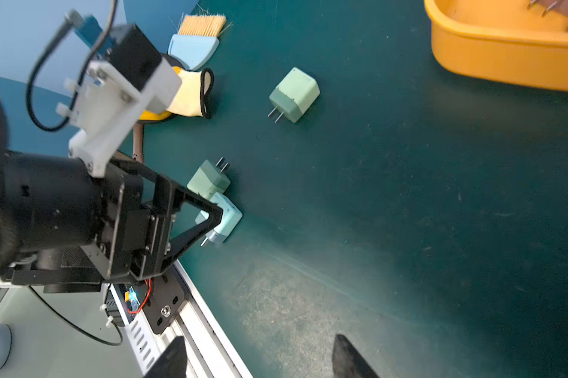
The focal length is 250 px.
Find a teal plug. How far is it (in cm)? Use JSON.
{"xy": [295, 94], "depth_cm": 29.2}
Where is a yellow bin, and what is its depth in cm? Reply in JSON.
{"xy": [494, 39], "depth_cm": 17.8}
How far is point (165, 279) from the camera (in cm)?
34.4
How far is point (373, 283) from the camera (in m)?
0.232
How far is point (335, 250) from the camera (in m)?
0.254
